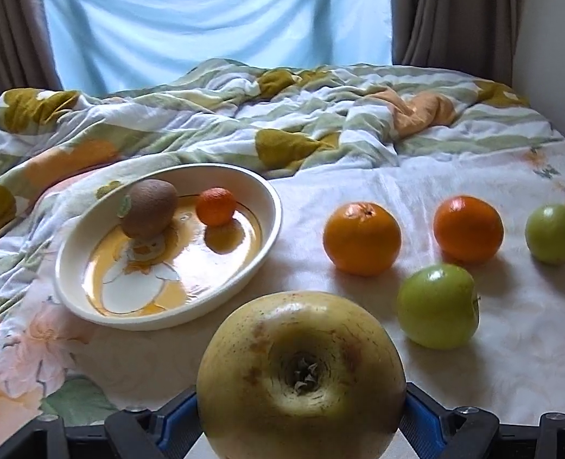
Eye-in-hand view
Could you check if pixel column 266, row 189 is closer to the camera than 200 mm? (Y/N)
N
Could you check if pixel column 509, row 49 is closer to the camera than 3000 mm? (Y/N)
Y
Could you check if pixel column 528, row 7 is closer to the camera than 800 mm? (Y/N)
N
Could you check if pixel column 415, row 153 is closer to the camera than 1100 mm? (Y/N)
Y
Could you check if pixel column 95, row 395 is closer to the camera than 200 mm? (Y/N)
N
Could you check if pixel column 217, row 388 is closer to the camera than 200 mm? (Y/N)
Y
